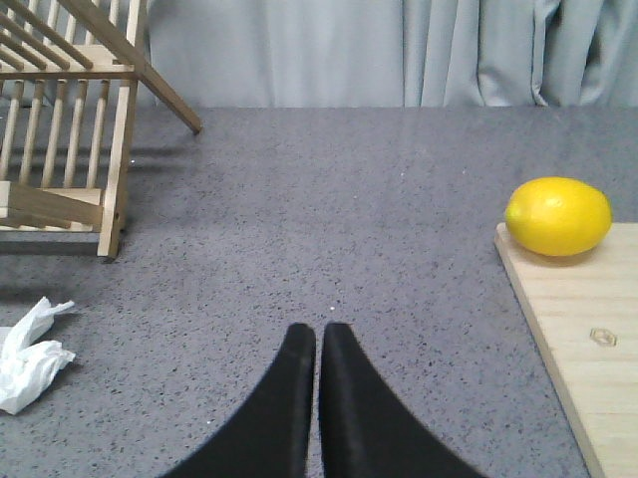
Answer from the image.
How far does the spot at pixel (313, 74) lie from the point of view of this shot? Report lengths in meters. 0.714 m
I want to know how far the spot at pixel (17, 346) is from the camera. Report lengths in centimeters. 32.9 cm
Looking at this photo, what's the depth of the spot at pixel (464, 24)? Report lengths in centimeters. 65.2 cm
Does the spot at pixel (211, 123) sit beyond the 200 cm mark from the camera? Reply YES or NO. NO
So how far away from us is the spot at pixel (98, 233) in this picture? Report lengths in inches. 18.7 in
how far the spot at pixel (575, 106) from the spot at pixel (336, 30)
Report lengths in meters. 0.365 m
